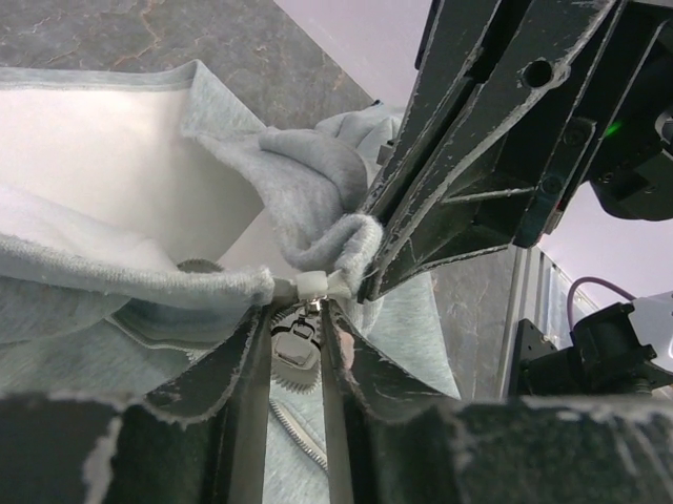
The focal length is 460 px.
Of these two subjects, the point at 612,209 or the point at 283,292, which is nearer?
the point at 283,292

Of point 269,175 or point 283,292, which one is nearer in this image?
point 283,292

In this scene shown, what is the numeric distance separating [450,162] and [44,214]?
212mm

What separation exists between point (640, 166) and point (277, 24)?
557 millimetres

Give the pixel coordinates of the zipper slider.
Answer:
(299,348)

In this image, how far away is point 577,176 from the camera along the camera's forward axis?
0.571ft

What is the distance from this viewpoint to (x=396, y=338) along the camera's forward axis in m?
0.406

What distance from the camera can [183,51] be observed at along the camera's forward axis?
48.6 centimetres

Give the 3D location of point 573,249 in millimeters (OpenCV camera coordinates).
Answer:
(388, -4, 778)

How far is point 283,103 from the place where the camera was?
55.2 cm

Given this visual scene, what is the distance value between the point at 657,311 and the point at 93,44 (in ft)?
1.916

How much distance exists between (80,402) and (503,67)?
14.5cm

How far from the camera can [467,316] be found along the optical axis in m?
0.556

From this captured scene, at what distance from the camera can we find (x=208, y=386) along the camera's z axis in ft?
0.256

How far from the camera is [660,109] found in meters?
0.226

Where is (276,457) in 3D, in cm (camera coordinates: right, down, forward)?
(-4.2, 14.2, 31.0)

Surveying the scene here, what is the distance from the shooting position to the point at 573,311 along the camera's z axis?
0.743 meters
